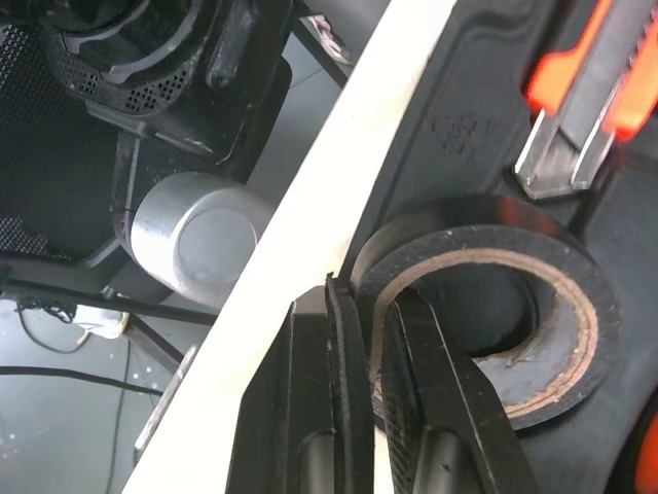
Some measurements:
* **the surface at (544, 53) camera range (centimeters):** 9.6
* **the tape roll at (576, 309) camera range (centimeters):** 8.2
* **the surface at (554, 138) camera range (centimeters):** 9.4
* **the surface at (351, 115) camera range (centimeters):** 12.9
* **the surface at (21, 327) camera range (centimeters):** 85.7
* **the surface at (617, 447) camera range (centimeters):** 9.3
